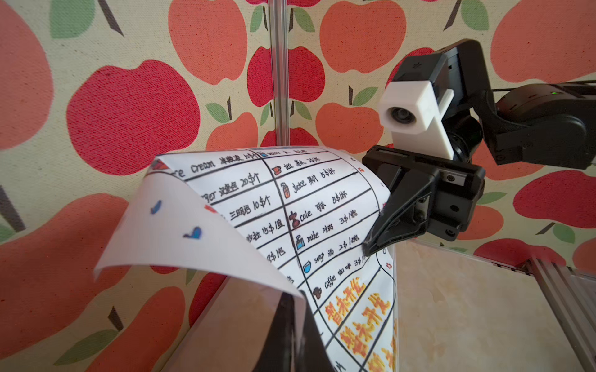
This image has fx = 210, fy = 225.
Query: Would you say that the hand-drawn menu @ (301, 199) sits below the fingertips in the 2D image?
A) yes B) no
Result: B
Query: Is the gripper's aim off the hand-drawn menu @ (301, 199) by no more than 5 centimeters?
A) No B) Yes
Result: B
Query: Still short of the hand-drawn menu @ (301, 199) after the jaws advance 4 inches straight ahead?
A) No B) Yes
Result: A
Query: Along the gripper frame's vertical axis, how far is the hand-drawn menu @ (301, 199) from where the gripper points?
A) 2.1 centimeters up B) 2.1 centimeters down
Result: A
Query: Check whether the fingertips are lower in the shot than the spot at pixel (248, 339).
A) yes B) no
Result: B
